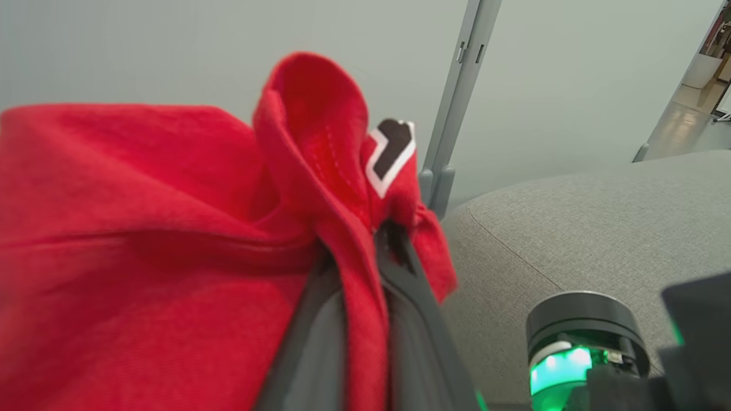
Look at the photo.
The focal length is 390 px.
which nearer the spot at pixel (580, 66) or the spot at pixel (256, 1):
The spot at pixel (256, 1).
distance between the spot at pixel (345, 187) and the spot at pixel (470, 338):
46 centimetres.
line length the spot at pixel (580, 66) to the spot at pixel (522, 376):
77 centimetres.
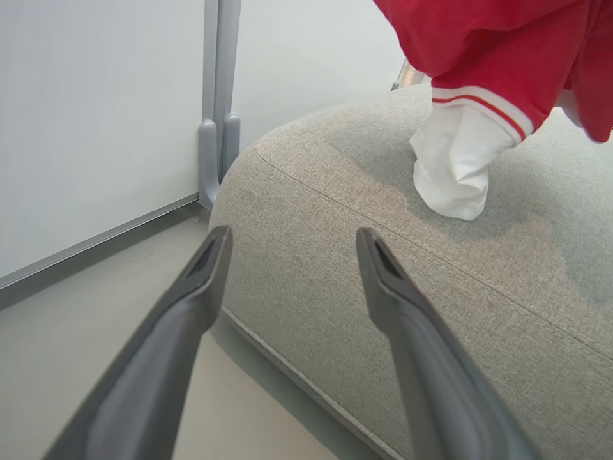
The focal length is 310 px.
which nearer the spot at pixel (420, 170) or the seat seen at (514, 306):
The seat seen at (514, 306).
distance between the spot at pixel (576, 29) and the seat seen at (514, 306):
19 centimetres.
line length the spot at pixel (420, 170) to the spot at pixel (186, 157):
47 centimetres.
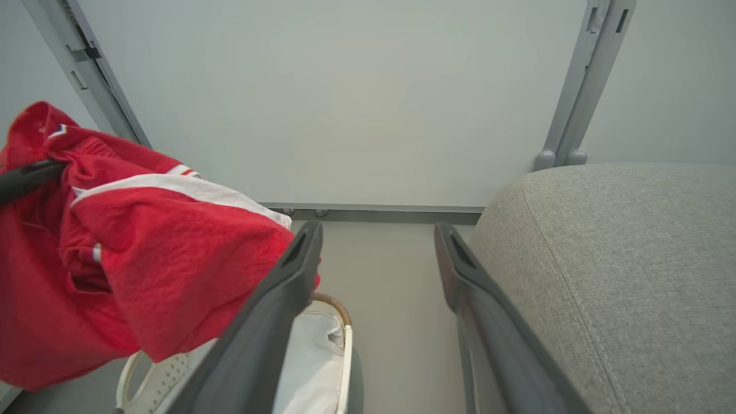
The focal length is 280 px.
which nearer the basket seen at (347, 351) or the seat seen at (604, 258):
The seat.
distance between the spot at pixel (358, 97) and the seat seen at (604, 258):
50 centimetres.
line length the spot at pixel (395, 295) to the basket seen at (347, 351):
26 centimetres.
